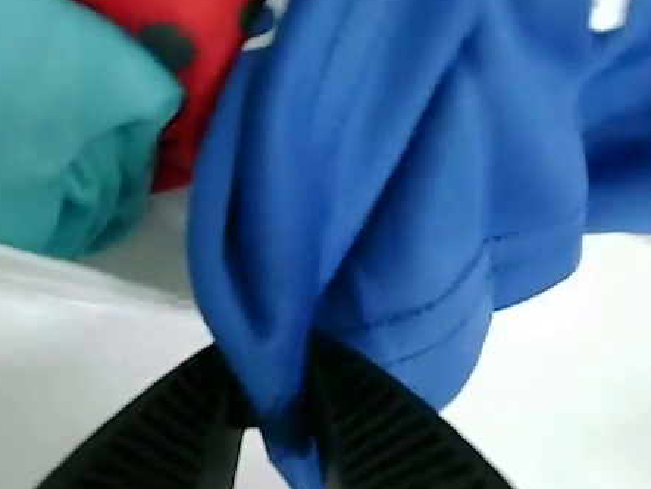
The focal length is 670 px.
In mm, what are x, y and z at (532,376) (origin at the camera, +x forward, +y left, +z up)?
(196, -60, -38)

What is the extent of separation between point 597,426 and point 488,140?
4.17 inches

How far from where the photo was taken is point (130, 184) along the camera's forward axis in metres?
0.136

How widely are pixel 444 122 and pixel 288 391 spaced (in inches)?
2.49

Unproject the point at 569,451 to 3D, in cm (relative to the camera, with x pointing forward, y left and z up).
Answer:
(20.6, -7.4, -6.3)

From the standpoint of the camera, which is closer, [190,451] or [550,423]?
[190,451]

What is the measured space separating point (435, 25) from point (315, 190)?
0.039m

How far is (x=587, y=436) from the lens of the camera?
0.203 metres

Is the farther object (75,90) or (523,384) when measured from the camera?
(523,384)

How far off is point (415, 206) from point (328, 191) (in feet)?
0.069

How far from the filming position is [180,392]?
10.6 cm

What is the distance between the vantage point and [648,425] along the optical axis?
0.684 feet

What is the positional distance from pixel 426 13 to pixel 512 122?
0.032 m

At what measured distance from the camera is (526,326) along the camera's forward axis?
188mm

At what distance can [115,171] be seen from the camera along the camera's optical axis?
0.129m

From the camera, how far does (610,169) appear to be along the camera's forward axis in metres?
0.164

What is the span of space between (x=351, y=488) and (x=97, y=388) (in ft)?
0.362

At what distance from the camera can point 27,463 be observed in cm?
18.9

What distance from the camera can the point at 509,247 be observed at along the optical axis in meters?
0.162

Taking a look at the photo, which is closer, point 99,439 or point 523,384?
point 99,439

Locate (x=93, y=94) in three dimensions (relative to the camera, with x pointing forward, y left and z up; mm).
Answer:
(113, 40, 26)
